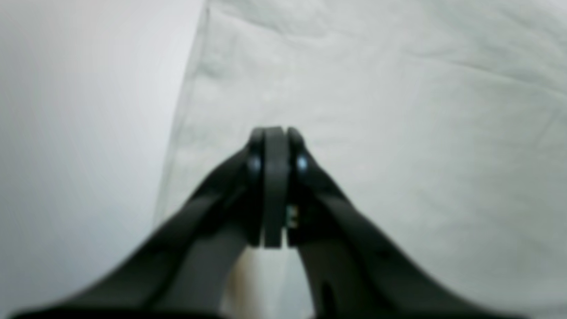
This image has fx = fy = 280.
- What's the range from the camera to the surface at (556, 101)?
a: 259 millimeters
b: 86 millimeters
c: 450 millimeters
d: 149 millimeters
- a
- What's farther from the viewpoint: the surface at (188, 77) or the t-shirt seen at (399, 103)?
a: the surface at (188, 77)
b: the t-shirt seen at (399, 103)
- b
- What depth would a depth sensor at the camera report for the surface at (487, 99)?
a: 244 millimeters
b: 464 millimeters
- a
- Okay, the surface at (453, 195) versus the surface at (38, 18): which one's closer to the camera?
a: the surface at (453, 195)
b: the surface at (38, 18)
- b
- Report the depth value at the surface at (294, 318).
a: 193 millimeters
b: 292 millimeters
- a
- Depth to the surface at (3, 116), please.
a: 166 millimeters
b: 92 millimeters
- a
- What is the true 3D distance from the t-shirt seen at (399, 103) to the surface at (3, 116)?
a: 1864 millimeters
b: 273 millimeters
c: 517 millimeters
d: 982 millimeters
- b
